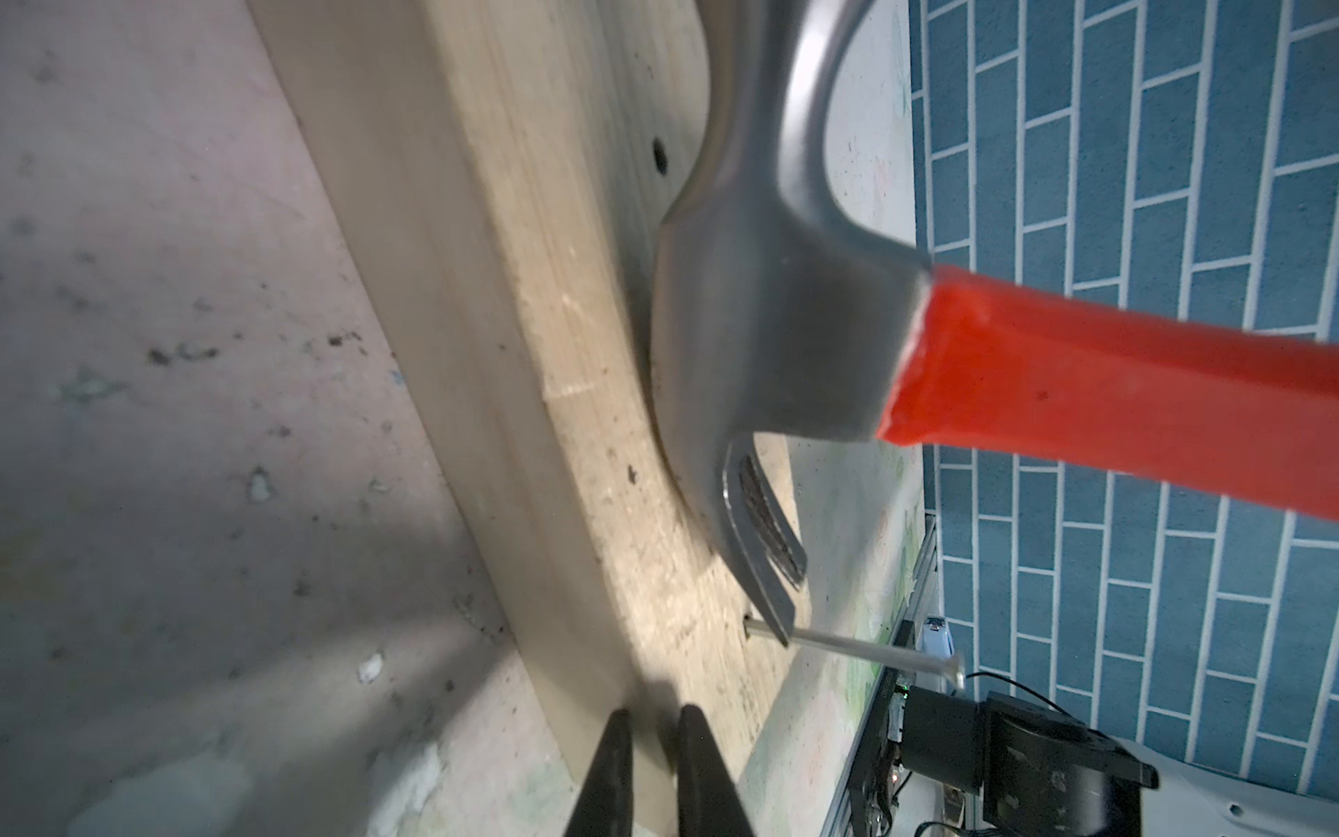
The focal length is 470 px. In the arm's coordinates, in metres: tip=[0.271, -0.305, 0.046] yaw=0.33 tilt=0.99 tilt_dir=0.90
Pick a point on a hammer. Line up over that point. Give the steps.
Hammer: pixel (816, 335)
Spot straight below the gripper: (586, 684)
Offset right in the picture ≈ -0.008 m (measured in the arm's xy plane; from this camera angle, the point appears right of the landing spot)
Offset up in the picture ≈ 0.066 m
Picture right, in the arm's axes = (cos(yaw), sin(yaw)) = (cos(0.33), sin(0.33)) = (0.946, 0.324)
Picture up, in the arm's axes = (-sin(yaw), cos(yaw)) = (-0.324, 0.946)
Move = offset right · picture right + offset up · picture up = -0.008 · (0.946, 0.324) + 0.066 · (-0.324, 0.946) = (-0.029, 0.060) m
Goal = tip + move = (0.271, -0.305) + (-0.029, 0.060) = (0.242, -0.245) m
Distance to move = √((-0.029)² + 0.060²) = 0.067 m
Lined up before moving (within 0.02 m)? 0.067 ≥ 0.02, so no
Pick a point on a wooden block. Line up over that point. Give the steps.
Wooden block: pixel (485, 120)
Spot straight below the gripper: (586, 684)
Offset right in the picture ≈ -0.041 m
Offset up in the picture ≈ 0.091 m
Picture right, in the arm's axes = (cos(yaw), sin(yaw)) = (cos(0.33), sin(0.33)) = (0.946, 0.324)
Picture up, in the arm's axes = (-sin(yaw), cos(yaw)) = (-0.324, 0.946)
Move = offset right · picture right + offset up · picture up = -0.041 · (0.946, 0.324) + 0.091 · (-0.324, 0.946) = (-0.068, 0.073) m
Goal = tip + move = (0.271, -0.305) + (-0.068, 0.073) = (0.203, -0.232) m
Distance to move = √((-0.068)² + 0.073²) = 0.100 m
Lined up before moving (within 0.02 m)? 0.100 ≥ 0.02, so no
